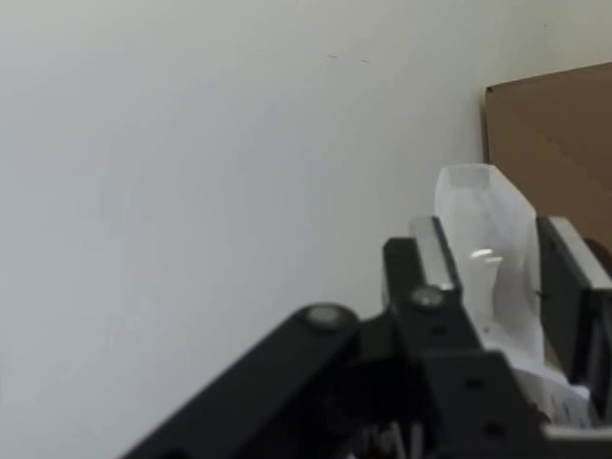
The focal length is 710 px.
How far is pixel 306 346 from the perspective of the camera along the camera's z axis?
11.3 centimetres

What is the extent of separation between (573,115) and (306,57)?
1.778 feet

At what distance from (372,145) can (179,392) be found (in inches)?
18.12

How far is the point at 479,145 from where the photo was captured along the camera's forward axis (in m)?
1.28

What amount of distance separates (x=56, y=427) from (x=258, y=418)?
641 mm

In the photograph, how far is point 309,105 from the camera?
945mm

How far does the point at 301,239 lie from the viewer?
0.93 meters

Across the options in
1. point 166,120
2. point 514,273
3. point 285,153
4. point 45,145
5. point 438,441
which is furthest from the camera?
point 285,153

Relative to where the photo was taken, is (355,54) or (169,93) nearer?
(169,93)

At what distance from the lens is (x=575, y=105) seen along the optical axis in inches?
47.57

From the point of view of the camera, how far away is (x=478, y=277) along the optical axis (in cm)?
17.0

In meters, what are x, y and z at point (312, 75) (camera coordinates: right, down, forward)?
(0.009, -0.208, 0.950)

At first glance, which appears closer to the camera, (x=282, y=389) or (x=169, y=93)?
(x=282, y=389)

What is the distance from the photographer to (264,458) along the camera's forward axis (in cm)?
9.7

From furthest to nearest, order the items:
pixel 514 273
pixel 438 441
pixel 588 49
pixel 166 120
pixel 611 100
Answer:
pixel 588 49 > pixel 611 100 > pixel 166 120 > pixel 514 273 > pixel 438 441

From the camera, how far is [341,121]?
992mm

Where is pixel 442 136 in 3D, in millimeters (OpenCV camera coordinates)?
(231, -158, 1183)

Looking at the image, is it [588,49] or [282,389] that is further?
[588,49]

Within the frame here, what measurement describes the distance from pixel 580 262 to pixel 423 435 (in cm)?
6.0

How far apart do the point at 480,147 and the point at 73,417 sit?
0.86 m

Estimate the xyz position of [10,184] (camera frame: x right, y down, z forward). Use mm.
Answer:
(-260, -41, 646)

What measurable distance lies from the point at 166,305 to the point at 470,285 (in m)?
0.63

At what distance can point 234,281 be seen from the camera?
843mm
